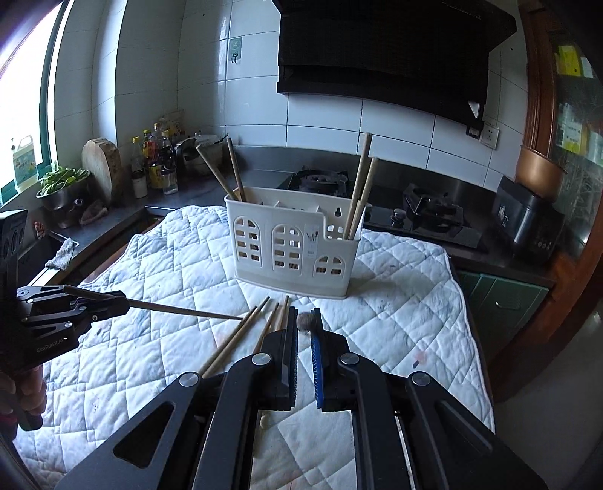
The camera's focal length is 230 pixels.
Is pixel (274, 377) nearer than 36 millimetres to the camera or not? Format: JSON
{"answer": false}

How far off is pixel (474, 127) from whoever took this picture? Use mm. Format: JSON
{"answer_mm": 656}

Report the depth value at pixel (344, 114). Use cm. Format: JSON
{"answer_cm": 85.7}

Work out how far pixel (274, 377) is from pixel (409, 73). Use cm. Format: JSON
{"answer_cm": 102.0}

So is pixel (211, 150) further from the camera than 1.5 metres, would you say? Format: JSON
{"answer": false}

